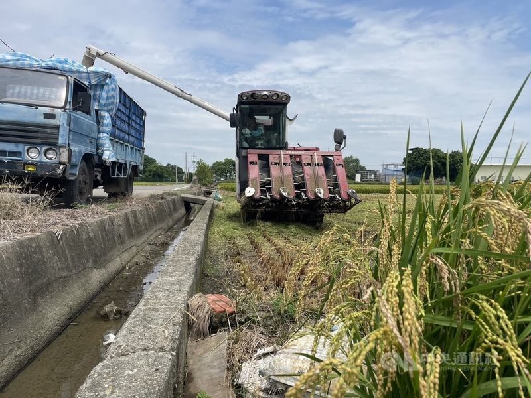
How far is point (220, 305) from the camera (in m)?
2.88
